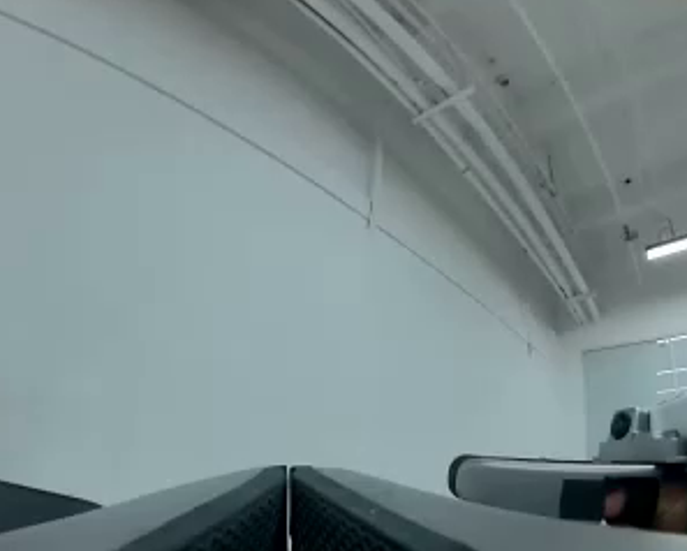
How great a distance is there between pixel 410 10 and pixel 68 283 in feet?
7.253

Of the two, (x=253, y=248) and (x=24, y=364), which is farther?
(x=253, y=248)

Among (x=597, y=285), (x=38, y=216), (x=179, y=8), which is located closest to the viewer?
(x=38, y=216)

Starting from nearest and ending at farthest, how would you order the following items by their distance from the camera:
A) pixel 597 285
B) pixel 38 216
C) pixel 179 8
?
pixel 38 216, pixel 179 8, pixel 597 285

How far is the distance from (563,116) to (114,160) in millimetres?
3420

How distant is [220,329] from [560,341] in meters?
4.541

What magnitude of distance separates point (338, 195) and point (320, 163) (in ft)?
0.611

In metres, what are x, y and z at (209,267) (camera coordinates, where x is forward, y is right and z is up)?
(1.147, -0.462, 0.032)

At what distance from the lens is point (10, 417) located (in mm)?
604

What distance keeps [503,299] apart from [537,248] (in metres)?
0.526

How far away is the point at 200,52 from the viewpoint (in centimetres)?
135.5

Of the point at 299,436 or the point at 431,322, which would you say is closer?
the point at 299,436

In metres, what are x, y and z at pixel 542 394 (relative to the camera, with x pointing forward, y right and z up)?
(3.390, 2.121, -1.211)

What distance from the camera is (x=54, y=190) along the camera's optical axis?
0.823 m

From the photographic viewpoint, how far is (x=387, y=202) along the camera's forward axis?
2038 mm

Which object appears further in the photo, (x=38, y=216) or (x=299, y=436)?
(x=299, y=436)

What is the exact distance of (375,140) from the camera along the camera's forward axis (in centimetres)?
215.4

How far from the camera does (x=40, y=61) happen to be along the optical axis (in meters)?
0.839

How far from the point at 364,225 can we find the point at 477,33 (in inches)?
72.70

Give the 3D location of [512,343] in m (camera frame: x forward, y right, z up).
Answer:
(2.932, 1.483, -0.575)

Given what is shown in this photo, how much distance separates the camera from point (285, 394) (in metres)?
1.235

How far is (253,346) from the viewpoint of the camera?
3.912 ft

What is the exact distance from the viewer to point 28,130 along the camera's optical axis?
789 millimetres
